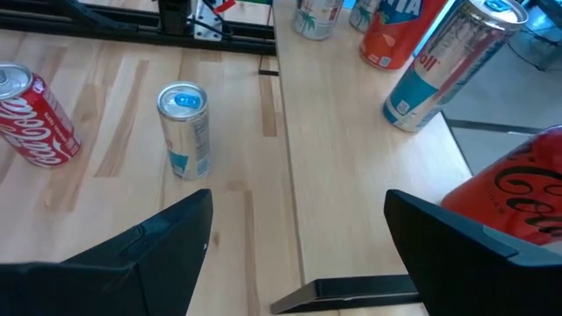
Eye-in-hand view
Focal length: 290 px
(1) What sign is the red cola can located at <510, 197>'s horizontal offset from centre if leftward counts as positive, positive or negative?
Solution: negative
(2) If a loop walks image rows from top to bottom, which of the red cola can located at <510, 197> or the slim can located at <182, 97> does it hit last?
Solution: the red cola can
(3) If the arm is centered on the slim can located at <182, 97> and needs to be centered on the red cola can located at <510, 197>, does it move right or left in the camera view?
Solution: right
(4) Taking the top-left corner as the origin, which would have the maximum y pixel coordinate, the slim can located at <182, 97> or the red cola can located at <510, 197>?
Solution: the red cola can
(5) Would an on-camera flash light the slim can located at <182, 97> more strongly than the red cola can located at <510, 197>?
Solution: no
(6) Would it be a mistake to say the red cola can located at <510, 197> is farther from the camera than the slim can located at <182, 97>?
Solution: yes
